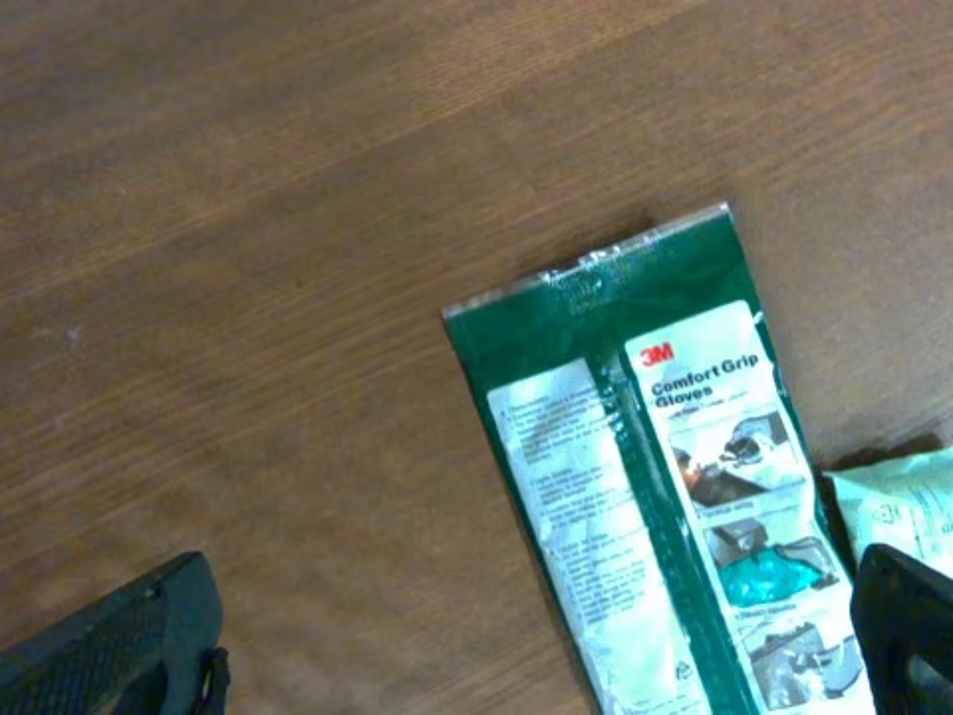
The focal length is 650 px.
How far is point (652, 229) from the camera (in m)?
0.307
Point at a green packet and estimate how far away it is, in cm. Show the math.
Position in the image: (620, 358)
Edge pixels: (533, 543), (805, 455)
Size in pixels = sqrt((805 - 533)**2 + (543 - 455)**2) = 286 px
Physical size ~ 13.3 cm
Depth = focal length * physical size / size in pixels = 650 * 13.3 / 286 = 30.2 cm
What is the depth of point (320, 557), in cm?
30.6
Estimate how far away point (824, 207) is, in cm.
33.1
